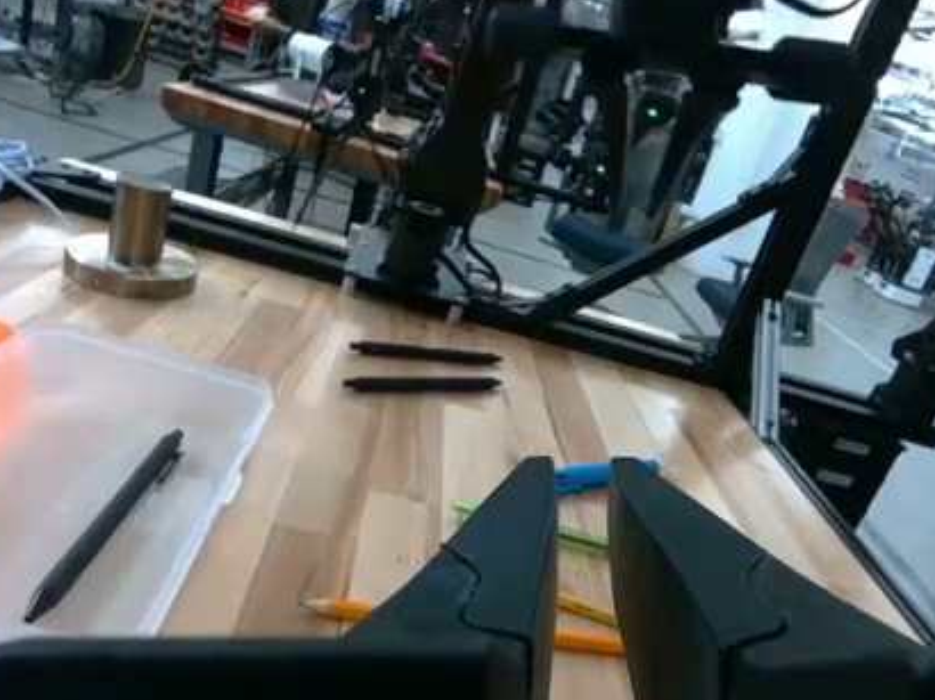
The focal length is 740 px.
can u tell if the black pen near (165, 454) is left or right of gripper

left

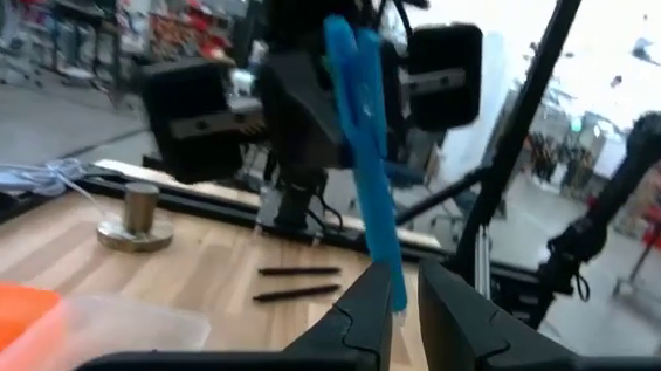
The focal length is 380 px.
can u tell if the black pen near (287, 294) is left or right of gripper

left

